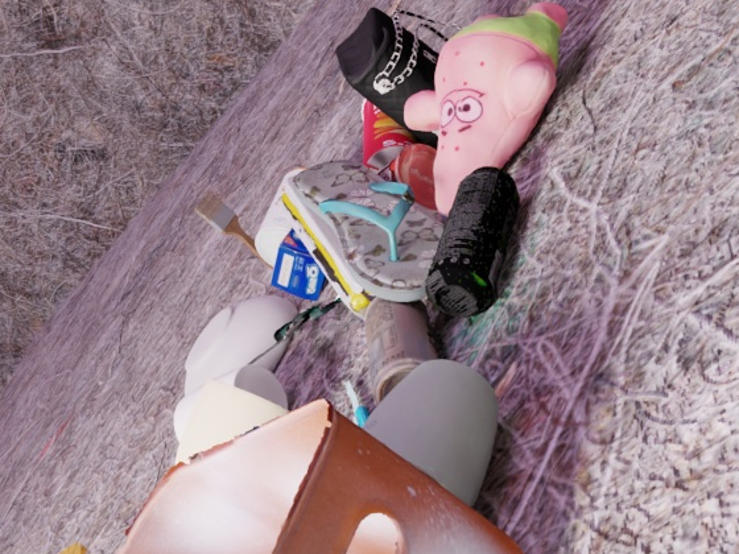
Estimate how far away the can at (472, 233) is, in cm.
96.2
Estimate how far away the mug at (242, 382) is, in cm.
119.7
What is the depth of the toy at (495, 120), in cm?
110.1
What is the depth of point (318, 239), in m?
1.097
